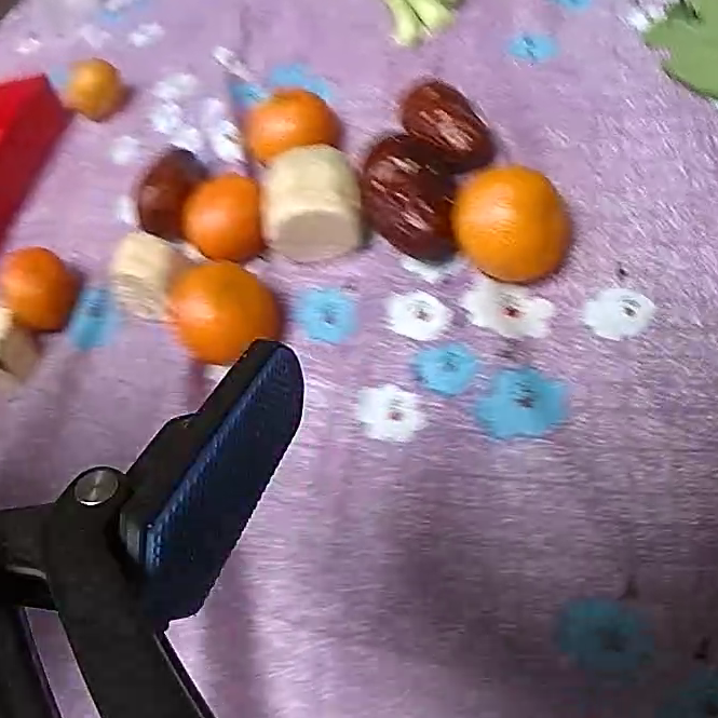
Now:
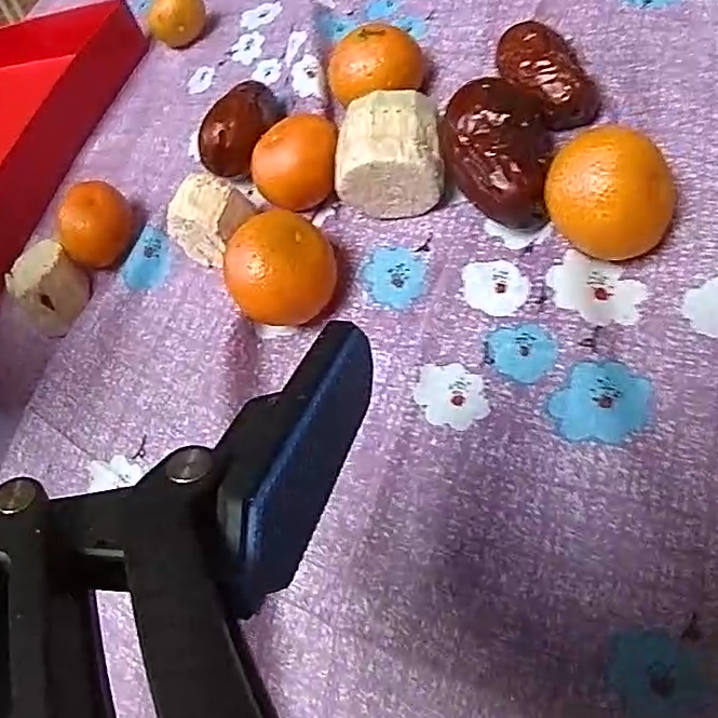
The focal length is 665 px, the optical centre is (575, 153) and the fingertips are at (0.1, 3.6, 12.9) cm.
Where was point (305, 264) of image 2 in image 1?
[248, 308]
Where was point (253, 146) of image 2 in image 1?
[182, 207]
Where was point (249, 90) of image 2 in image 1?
[176, 156]
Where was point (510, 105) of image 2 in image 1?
[417, 154]
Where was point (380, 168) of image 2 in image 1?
[305, 218]
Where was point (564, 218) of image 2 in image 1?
[474, 249]
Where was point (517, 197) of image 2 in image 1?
[431, 234]
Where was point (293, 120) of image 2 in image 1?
[221, 180]
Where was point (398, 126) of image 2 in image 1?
[318, 179]
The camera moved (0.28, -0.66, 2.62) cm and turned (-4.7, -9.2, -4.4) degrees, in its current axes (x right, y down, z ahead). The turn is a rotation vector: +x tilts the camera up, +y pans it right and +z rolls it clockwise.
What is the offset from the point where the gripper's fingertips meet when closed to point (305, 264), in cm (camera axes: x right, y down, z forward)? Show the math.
Match in image 1: (248, 308)
Lens distortion: too large to triangulate
Estimated depth: about 17.6 cm
Right of the camera: about -7.7 cm
Down from the camera: about 3.2 cm
Offset = (right, down, depth) - fingertips = (-7.7, 3.2, 17.6) - (0.1, 3.6, 12.9) = (-7.8, -0.4, 4.7) cm
Between the fingers? no
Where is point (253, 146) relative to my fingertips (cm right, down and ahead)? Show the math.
Match in image 1: (182, 207)
Lens distortion: too large to triangulate
Estimated depth: about 22.3 cm
Right of the camera: about -11.8 cm
Down from the camera: about -0.3 cm
Offset = (right, down, depth) - fingertips = (-11.8, -0.3, 22.3) - (0.1, 3.6, 12.9) = (-11.9, -3.9, 9.4) cm
Between the fingers? no
